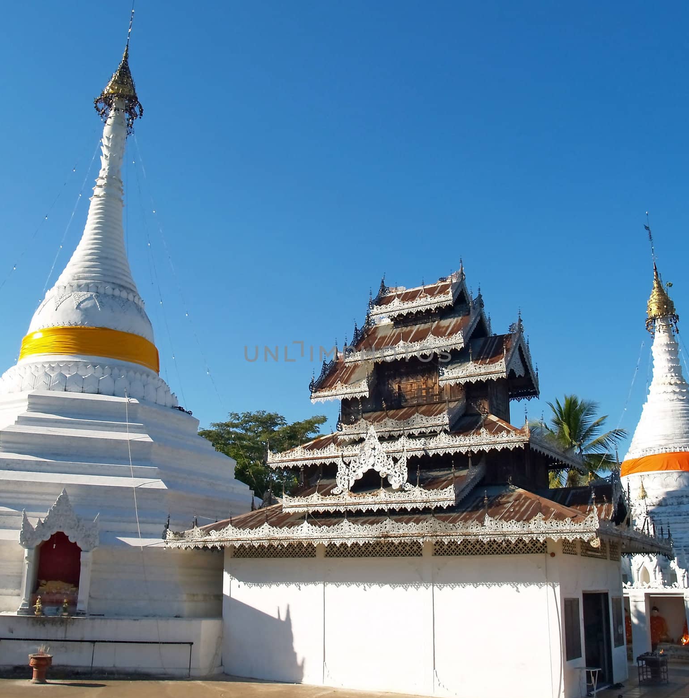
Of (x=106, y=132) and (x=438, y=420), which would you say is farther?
(x=106, y=132)

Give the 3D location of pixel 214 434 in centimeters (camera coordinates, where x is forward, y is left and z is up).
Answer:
(5341, 974, -640)

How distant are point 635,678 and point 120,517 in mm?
16353

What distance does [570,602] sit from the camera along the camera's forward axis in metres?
17.4

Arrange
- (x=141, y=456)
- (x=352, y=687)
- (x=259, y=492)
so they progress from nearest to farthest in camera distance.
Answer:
(x=352, y=687) → (x=141, y=456) → (x=259, y=492)

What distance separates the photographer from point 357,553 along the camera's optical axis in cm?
1915

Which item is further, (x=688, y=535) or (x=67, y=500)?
(x=688, y=535)

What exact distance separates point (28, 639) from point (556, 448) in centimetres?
1575

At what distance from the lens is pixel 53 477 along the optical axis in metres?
22.4

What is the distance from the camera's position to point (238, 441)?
5277 cm

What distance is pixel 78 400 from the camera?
25.1 m

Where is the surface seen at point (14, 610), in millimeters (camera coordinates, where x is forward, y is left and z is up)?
(20041, 9285, -7372)

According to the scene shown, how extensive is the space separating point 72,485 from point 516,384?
593 inches

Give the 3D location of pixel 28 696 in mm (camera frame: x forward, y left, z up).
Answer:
(16160, 7155, -7902)

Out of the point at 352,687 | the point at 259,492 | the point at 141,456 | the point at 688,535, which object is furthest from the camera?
the point at 259,492

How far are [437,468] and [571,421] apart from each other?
19903 millimetres

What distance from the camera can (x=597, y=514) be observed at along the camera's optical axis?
55.8 feet

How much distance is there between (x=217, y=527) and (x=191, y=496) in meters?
3.37

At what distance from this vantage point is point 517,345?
23.1 meters

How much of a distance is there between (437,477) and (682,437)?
21.6 metres

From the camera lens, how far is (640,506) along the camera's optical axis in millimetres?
33941

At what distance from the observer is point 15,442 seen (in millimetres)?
23092

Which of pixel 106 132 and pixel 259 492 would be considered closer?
pixel 106 132
